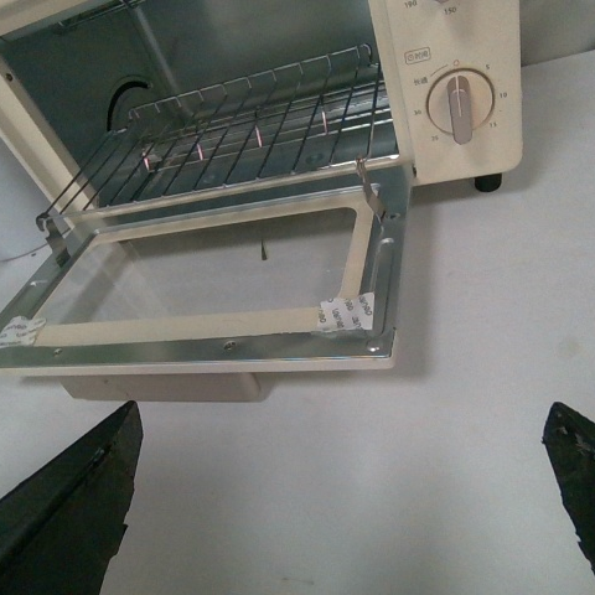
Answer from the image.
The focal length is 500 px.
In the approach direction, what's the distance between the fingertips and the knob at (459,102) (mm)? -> about 210 mm
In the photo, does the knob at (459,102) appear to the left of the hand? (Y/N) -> N
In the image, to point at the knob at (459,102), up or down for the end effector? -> up
